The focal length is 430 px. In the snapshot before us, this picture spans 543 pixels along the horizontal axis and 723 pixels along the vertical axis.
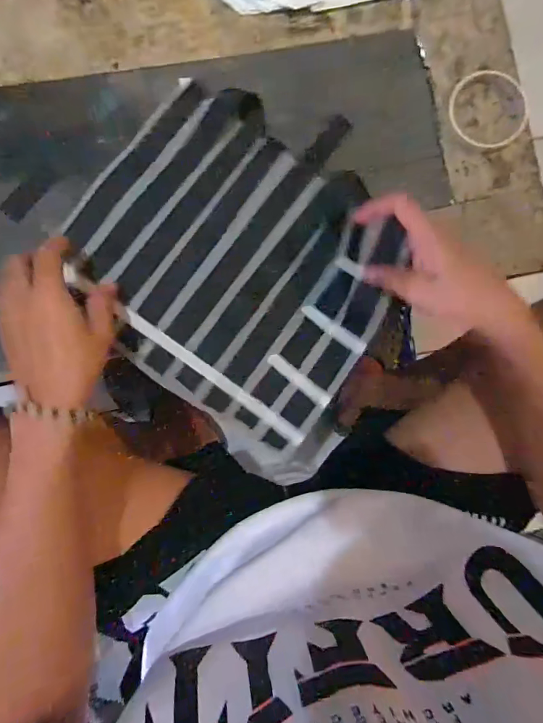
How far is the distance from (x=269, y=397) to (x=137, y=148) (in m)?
0.30

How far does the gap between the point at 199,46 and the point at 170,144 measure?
121mm

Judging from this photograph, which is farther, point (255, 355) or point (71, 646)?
point (255, 355)

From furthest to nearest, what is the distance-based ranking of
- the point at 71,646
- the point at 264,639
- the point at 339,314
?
the point at 339,314, the point at 71,646, the point at 264,639

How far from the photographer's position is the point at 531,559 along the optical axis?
0.995ft

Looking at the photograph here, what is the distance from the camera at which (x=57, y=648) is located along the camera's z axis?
0.32m

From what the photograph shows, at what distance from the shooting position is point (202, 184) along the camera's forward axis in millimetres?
465

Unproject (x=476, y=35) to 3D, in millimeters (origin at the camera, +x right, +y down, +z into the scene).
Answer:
(236, -376, 496)

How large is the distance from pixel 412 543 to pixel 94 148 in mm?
495

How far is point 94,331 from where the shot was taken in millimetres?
371

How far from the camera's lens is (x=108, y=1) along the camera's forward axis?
18.37 inches

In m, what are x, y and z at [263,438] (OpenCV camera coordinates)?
(-0.008, 0.080, 0.446)

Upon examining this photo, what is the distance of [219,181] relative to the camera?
1.531 feet

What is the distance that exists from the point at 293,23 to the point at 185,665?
621mm

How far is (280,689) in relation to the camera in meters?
0.25

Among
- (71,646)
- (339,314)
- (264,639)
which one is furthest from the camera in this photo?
(339,314)

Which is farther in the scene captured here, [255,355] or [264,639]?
[255,355]

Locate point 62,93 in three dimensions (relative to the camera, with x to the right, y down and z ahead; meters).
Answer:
(-0.221, -0.283, 0.454)

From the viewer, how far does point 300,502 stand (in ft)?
1.42

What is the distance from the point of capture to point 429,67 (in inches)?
19.34

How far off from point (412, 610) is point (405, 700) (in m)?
0.08

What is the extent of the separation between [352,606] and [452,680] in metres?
0.09
